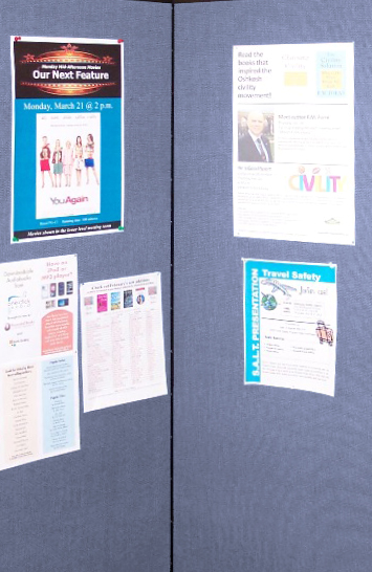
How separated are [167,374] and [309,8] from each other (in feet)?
2.76

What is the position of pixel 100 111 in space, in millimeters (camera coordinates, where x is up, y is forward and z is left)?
(353, 1853, 174)

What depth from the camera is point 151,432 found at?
6.78ft

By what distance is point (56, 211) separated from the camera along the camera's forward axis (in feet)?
5.94

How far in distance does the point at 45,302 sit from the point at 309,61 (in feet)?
2.33

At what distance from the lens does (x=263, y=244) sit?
1.92 meters

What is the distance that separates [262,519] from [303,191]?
0.73 meters

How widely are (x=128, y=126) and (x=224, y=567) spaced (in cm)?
101

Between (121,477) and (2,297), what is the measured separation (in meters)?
0.52

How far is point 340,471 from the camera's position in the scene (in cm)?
192

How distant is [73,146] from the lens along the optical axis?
182 centimetres

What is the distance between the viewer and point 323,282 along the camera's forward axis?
187 cm

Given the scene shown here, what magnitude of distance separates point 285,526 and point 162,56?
41.1 inches

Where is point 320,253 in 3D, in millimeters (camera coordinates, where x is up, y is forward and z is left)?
(67, 1864, -272)

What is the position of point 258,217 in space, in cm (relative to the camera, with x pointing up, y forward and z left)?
(14, 191, -15)

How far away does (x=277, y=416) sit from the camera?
1.97m

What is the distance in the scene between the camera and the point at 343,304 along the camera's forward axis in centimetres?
186

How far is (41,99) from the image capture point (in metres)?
1.76
